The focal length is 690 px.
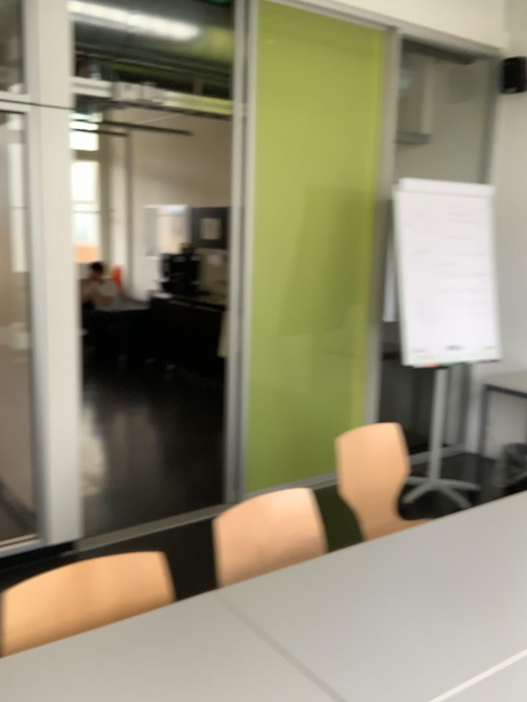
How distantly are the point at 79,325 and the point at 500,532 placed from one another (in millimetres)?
2178

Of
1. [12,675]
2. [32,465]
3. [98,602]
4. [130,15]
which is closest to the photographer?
[12,675]

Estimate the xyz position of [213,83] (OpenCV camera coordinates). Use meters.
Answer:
(-0.32, -1.70, 4.37)

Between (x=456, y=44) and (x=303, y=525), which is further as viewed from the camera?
(x=456, y=44)

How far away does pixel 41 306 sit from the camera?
3.65 meters

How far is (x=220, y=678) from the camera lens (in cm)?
139

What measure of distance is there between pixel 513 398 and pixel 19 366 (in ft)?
10.5

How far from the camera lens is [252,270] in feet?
12.9

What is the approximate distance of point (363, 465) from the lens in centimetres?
287

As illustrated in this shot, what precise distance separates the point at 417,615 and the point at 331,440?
286 cm

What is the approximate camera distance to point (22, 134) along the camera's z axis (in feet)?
11.9

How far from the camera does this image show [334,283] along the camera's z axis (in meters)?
4.30

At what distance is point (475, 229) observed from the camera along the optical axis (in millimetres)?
4172

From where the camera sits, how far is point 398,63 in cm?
478

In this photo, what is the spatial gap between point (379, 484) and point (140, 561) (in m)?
1.40

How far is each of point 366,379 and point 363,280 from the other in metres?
0.67

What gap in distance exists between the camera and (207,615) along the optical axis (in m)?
1.62

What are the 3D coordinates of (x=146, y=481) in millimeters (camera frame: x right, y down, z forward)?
(-750, 838, 4399)

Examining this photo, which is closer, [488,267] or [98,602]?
[98,602]

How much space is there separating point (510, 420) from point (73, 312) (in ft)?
9.70

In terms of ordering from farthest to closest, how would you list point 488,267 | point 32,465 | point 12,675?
point 488,267 → point 32,465 → point 12,675

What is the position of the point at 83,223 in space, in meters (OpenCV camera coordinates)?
(-0.85, -0.60, 3.22)

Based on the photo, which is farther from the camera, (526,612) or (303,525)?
(303,525)
